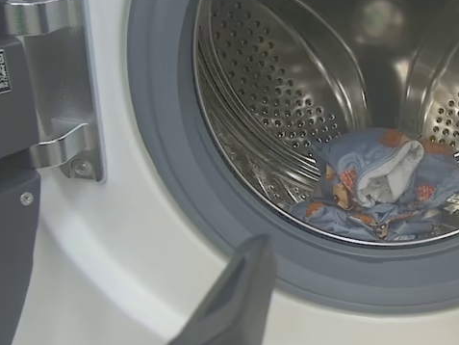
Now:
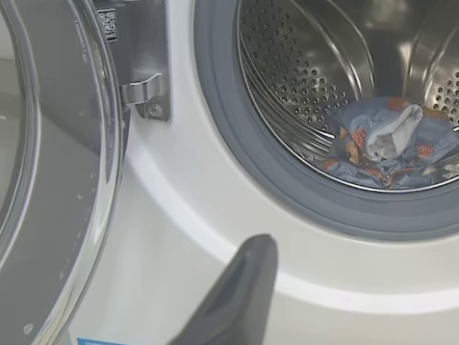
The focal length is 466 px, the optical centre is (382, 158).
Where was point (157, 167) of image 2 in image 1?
[90, 234]
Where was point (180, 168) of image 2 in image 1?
[121, 235]
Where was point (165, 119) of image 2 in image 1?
[97, 177]
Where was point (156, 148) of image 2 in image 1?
[88, 213]
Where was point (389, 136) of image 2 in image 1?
[384, 178]
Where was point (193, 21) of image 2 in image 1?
[127, 55]
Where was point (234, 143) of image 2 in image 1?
[187, 205]
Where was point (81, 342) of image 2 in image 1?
out of view
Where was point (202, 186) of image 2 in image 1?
[151, 256]
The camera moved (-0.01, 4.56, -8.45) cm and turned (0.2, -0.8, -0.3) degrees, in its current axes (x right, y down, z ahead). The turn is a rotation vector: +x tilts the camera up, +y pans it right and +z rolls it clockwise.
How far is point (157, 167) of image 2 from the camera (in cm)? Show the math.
Match in image 1: (90, 234)
Lens distortion: too large to triangulate
Depth ≈ 41.1 cm
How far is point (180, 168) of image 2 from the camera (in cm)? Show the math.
Match in image 1: (121, 235)
Lens distortion: small
With the camera's turn undone = (121, 235) rotated by (-0.2, 0.8, 0.3) degrees = (129, 235)
Shift in y = 235 - 168 = 67 px
Pixels from centre = 235 - 158 = 77 px
Depth = (focal length · move down - pixels from centre · move ahead) / shift = (466 · 4.56 - 77 · (-8.45)) / 67 = (2124.96 - (-650.65)) / 67 = 2775.61 / 67 = 41.4 cm
